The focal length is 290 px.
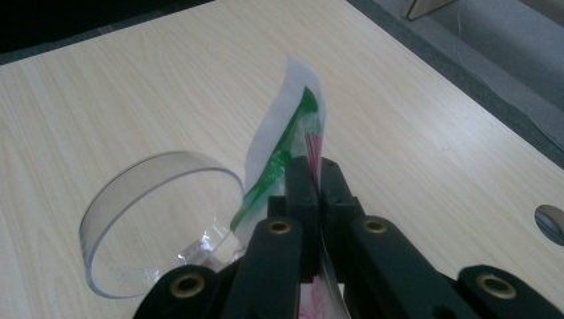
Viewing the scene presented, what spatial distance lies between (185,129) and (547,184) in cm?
45.0

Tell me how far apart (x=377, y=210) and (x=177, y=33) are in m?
0.36

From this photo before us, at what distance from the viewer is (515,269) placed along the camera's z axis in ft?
0.98

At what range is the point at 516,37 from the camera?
5.160 ft

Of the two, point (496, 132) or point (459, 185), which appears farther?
point (496, 132)

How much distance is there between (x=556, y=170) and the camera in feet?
1.21

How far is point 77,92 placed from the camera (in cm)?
34.9

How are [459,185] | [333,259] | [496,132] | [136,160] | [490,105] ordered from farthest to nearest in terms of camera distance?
[490,105] > [496,132] > [459,185] > [136,160] > [333,259]

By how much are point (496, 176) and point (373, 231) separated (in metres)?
0.38

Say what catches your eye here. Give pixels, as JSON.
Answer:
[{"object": "clear round plastic cup", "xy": [133, 193]}]

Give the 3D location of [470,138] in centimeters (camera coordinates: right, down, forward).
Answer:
(25.1, -2.7, 38.2)

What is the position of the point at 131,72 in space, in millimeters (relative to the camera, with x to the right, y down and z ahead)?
(-195, -113, 374)

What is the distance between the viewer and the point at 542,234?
1.051 ft

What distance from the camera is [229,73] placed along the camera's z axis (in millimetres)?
391

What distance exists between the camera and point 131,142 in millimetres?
323

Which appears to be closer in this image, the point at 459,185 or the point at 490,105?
the point at 459,185

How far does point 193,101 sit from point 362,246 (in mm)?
336

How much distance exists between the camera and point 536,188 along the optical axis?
13.91 inches
